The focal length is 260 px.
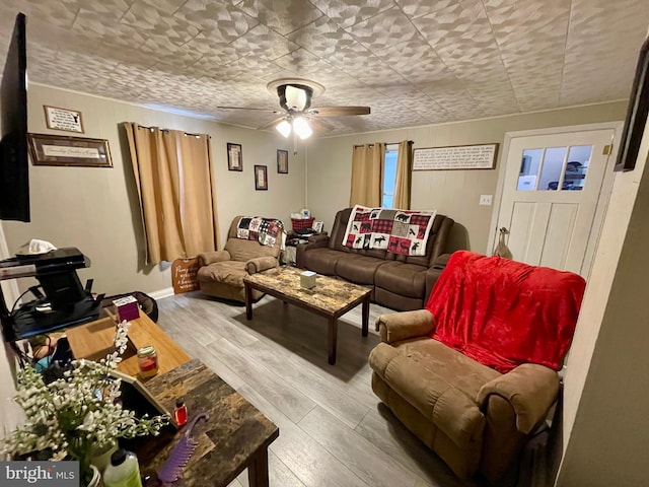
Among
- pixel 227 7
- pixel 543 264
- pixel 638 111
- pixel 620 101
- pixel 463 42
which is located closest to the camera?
pixel 638 111

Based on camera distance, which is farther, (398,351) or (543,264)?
(543,264)

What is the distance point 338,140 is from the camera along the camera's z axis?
4359 mm

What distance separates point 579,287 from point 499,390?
791 millimetres

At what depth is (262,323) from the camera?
8.86 feet

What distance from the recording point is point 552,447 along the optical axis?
3.84 feet

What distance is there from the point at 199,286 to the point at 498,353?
3.28m

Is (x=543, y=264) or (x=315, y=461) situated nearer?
(x=315, y=461)

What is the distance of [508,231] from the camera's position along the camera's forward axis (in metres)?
3.11

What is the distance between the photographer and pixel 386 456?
1407 mm

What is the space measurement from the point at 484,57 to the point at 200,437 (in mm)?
2445

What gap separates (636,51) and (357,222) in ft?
9.17

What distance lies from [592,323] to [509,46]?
5.11ft

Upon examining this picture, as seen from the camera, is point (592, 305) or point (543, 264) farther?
point (543, 264)

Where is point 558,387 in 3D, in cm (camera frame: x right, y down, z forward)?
(110, 68, 124)

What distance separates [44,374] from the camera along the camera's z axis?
1.02 m

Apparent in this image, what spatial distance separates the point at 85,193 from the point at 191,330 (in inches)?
68.7

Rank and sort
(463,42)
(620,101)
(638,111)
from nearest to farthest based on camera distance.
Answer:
(638,111), (463,42), (620,101)

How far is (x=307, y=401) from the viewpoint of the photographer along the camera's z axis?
1745 mm

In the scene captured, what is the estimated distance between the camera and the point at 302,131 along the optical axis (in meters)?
2.28

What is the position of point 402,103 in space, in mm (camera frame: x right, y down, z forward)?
(781, -1403, 2631)

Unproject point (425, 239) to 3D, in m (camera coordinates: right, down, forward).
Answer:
(1.27, -0.04, 3.29)

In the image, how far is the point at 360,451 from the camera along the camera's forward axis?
56.2 inches
